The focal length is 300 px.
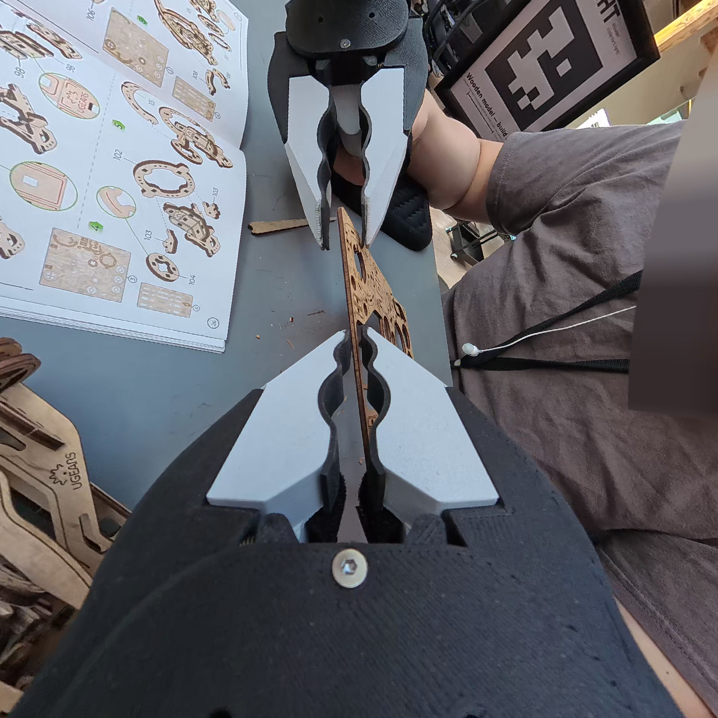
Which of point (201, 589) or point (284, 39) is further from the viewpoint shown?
point (284, 39)

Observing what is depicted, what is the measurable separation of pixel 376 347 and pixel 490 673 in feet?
0.295

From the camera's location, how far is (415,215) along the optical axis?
1.168ft

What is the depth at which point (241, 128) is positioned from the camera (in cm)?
21.7

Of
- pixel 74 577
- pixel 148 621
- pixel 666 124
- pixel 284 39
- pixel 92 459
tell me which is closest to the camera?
pixel 148 621

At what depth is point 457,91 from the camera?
2.163 ft

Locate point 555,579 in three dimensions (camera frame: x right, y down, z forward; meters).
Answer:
(0.034, 0.038, 0.052)

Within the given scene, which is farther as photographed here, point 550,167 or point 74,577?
point 550,167

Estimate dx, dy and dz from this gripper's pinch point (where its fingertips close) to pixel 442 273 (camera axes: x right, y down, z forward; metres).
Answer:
(0.583, -0.579, 1.947)

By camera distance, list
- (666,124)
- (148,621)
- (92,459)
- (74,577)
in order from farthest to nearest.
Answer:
(666,124) → (92,459) → (74,577) → (148,621)

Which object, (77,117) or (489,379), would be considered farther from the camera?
(489,379)

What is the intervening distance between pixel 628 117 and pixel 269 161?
5901mm

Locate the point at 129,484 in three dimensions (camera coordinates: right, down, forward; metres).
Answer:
(-0.102, 0.056, 0.134)

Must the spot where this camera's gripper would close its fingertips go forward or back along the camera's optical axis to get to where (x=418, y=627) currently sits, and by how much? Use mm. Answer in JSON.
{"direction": "back", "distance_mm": 109}

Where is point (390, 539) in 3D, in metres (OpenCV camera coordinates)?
(0.021, 0.120, 0.200)

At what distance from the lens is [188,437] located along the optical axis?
154 mm

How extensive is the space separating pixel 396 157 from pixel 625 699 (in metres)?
0.206

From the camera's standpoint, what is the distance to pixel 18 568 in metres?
0.073

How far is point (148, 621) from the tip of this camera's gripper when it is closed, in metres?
0.124

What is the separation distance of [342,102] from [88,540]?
0.862 ft

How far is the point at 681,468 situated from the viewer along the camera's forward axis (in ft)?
0.766

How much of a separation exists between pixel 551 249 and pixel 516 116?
0.543 metres

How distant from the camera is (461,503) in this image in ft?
0.209

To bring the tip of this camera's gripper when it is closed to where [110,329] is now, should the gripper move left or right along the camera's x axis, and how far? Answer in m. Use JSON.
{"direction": "left", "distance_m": 0.116}

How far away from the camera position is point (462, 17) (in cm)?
187.2

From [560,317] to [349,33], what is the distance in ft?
0.948

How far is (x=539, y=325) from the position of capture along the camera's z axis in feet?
1.047
